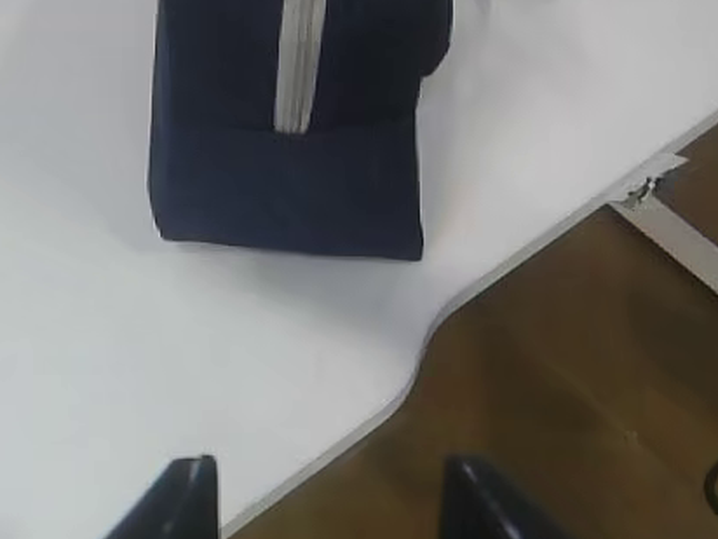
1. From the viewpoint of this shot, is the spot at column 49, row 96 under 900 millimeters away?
yes
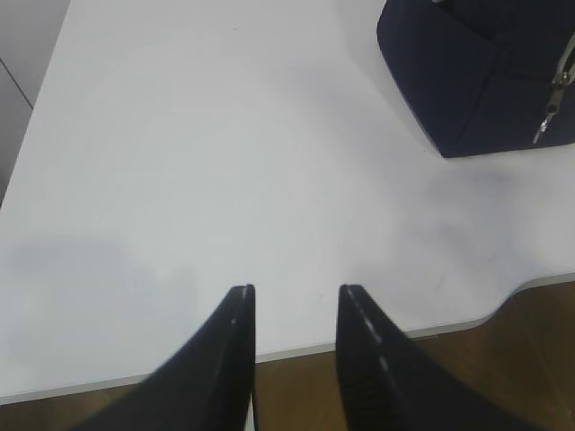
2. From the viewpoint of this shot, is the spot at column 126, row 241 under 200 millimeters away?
no
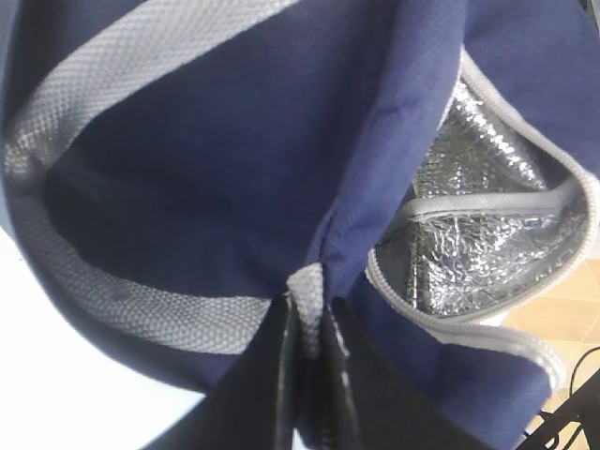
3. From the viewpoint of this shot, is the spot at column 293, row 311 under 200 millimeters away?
yes
